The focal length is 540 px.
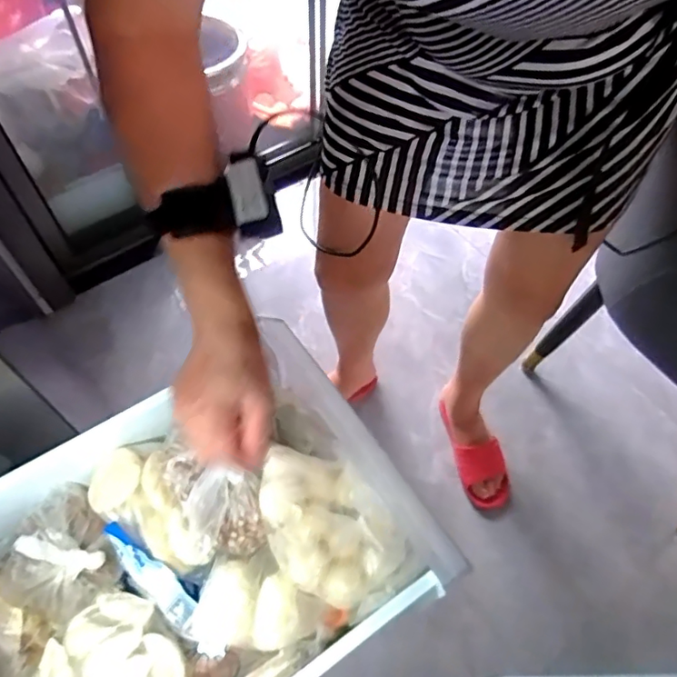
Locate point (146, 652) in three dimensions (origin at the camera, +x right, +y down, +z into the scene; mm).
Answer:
(-165, 269, 468)

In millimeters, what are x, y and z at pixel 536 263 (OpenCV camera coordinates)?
(251, -95, 683)

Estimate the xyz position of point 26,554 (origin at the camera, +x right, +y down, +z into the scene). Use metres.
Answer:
(-0.276, 0.191, 0.478)

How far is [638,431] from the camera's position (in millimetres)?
1157

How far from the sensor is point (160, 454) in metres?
0.537

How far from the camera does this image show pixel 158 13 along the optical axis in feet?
1.167

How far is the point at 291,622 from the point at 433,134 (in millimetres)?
511

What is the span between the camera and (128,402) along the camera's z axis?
1145 millimetres

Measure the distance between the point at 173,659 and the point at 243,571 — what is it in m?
0.086

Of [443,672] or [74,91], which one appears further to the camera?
[74,91]

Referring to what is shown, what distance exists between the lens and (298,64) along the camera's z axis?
1.539 m

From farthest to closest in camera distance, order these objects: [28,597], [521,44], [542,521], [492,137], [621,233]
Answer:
[542,521], [621,233], [492,137], [28,597], [521,44]

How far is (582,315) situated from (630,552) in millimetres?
444

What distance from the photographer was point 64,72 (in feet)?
3.542

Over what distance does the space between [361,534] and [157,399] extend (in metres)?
0.239

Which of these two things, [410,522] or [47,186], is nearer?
[410,522]

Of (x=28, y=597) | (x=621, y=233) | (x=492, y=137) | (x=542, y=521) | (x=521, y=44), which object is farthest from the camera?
(x=542, y=521)

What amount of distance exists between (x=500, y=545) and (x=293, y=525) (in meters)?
0.705

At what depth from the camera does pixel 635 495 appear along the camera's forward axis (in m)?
1.088

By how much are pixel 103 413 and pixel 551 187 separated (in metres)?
0.955

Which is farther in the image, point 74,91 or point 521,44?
point 74,91

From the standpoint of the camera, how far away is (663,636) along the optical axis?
2.962 feet

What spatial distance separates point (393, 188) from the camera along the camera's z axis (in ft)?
2.111
